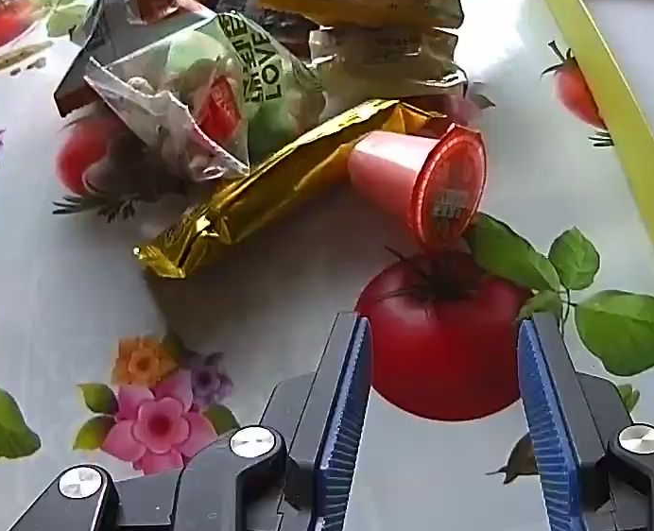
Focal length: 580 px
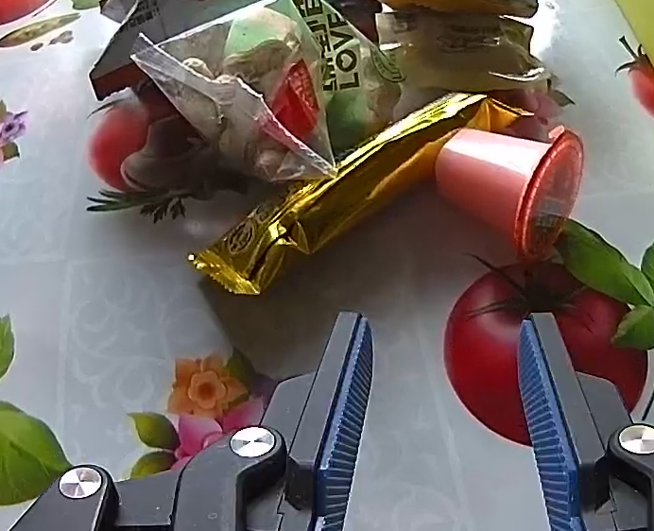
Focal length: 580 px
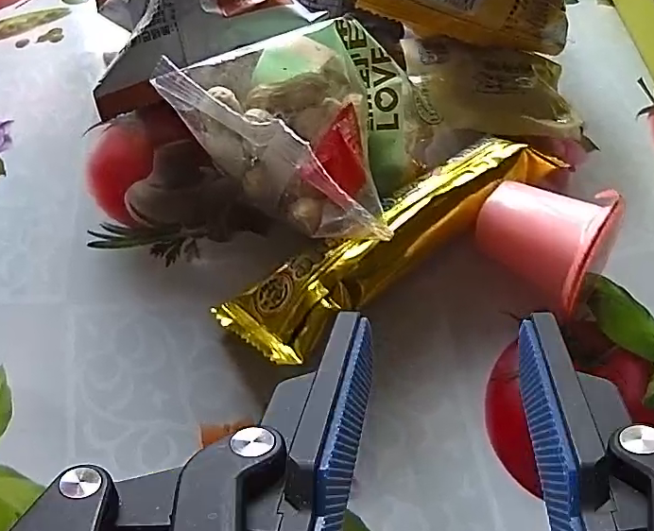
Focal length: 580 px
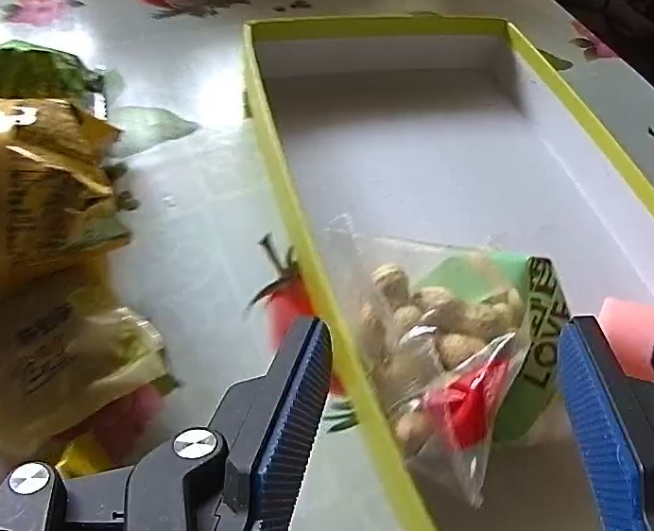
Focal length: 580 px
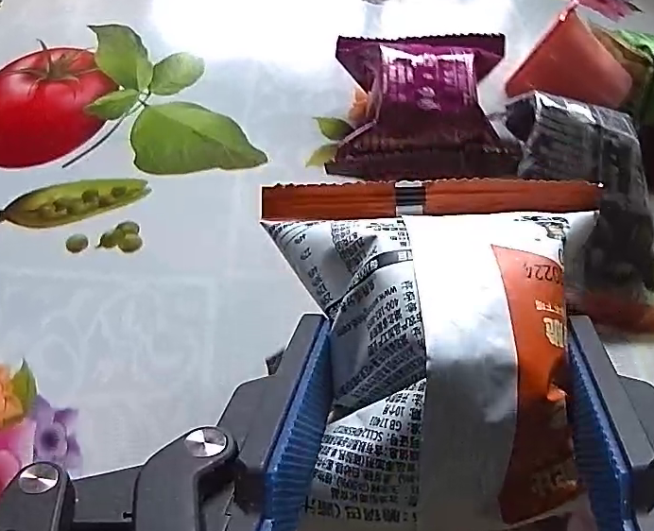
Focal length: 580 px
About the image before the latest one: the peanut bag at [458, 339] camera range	15.4 cm
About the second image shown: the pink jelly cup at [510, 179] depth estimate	17.2 cm
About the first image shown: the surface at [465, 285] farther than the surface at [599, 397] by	12.0 cm
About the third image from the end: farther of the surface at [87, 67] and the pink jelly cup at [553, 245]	the surface at [87, 67]
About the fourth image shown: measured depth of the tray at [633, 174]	23.4 cm
